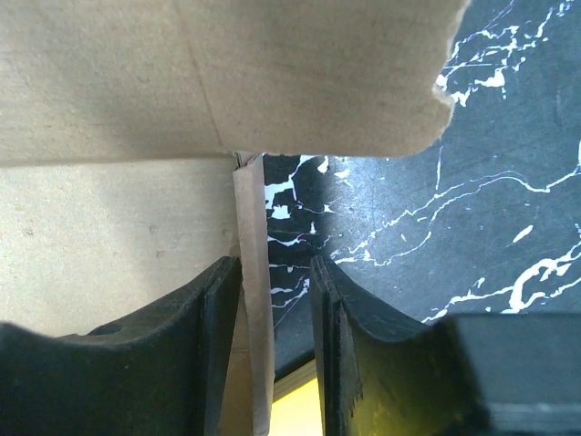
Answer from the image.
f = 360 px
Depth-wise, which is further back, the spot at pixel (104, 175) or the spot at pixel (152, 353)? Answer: spot at pixel (104, 175)
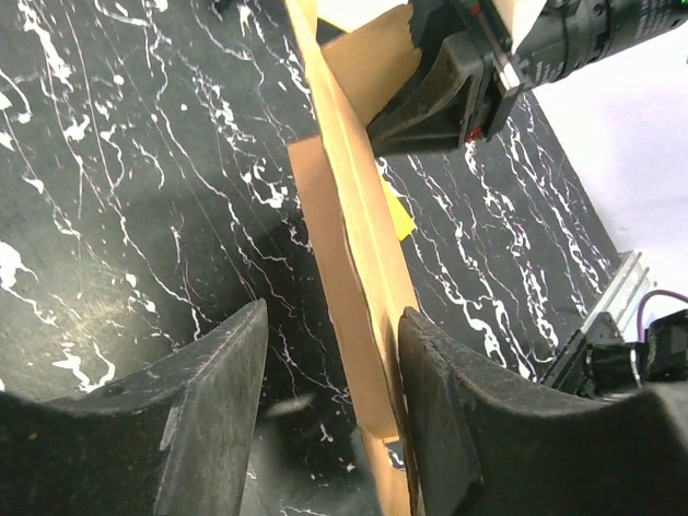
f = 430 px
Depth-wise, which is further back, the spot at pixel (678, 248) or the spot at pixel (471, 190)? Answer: spot at pixel (678, 248)
